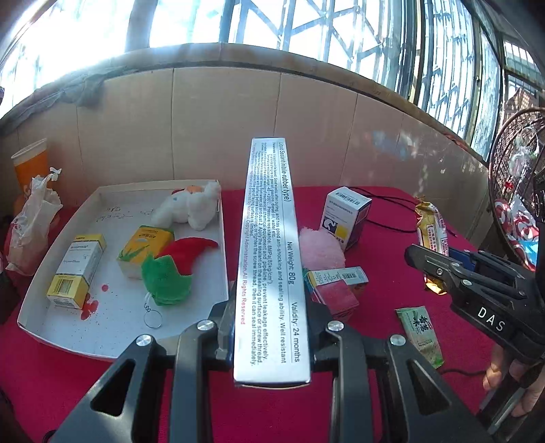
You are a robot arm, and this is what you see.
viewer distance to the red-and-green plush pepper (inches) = 6.9
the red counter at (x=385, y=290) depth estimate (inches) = 9.7
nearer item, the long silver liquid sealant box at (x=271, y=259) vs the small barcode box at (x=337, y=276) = long silver liquid sealant box
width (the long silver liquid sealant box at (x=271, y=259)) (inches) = 1.1
